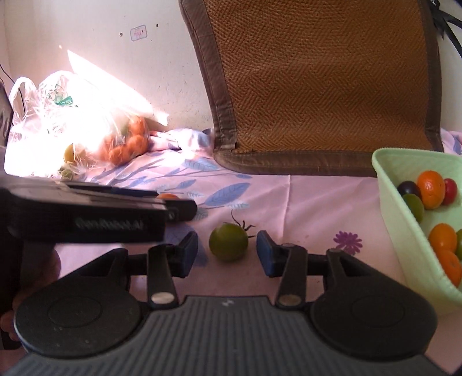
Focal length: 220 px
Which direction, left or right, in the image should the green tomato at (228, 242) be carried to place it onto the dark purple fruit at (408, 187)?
Right
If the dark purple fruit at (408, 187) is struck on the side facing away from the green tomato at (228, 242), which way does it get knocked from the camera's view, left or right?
Left
